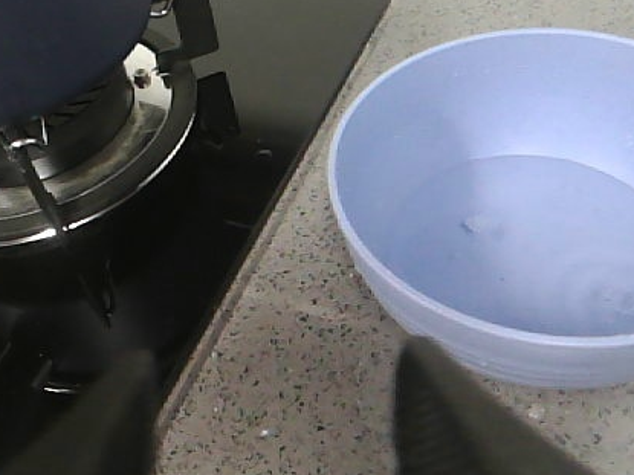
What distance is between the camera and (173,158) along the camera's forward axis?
0.37 m

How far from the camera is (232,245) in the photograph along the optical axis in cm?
33.7

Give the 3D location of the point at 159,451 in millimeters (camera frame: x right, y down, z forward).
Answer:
(-58, 79, 280)

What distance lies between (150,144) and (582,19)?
0.818 ft

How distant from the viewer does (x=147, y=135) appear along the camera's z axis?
14.80 inches

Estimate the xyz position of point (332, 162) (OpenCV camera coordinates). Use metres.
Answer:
(0.005, -0.027, 0.265)

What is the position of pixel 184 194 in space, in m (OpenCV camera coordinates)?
(-0.065, -0.021, 0.361)

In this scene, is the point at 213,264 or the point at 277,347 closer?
the point at 277,347

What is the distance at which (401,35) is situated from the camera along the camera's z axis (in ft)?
1.42

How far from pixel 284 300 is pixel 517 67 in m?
0.14

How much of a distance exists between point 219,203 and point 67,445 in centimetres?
27.4

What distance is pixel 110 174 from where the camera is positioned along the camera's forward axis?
0.36 metres

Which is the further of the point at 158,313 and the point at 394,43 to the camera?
the point at 394,43

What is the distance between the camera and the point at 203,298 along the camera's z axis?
320mm

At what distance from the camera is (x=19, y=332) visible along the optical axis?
31.6cm

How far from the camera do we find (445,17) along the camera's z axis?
44.0 cm

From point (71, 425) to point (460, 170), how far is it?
0.27 meters

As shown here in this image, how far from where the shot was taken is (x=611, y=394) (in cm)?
27.7

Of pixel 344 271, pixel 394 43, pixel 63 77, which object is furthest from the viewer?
pixel 394 43

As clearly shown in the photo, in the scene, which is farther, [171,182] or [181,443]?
[171,182]

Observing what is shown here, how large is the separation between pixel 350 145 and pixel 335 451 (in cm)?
11.2

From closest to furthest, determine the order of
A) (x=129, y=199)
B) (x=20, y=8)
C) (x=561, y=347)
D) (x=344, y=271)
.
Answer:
1. (x=561, y=347)
2. (x=20, y=8)
3. (x=344, y=271)
4. (x=129, y=199)

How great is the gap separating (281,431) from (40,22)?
18.0 centimetres
